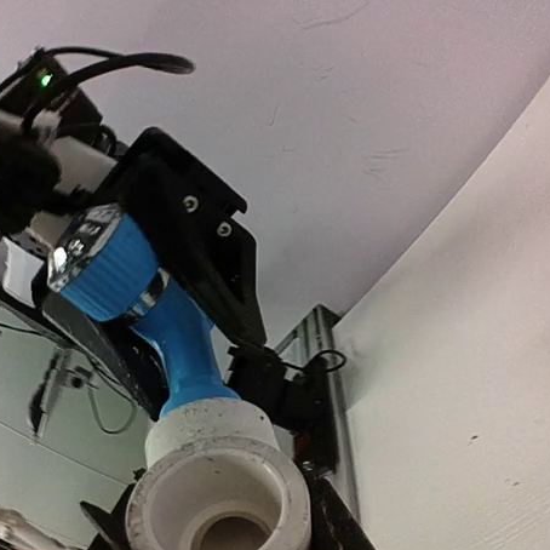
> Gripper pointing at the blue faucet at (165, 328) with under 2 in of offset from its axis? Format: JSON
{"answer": true}
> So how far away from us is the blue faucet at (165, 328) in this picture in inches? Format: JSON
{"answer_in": 5.5}
